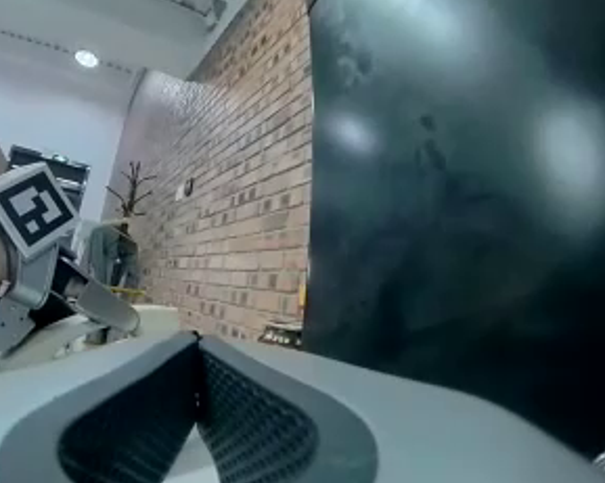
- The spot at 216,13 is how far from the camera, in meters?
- Around 1.748 meters.
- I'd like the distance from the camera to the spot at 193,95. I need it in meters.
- 1.892 meters, roughly.
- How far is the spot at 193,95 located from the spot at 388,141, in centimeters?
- It's about 207.1 centimeters.
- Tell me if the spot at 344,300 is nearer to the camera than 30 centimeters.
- yes
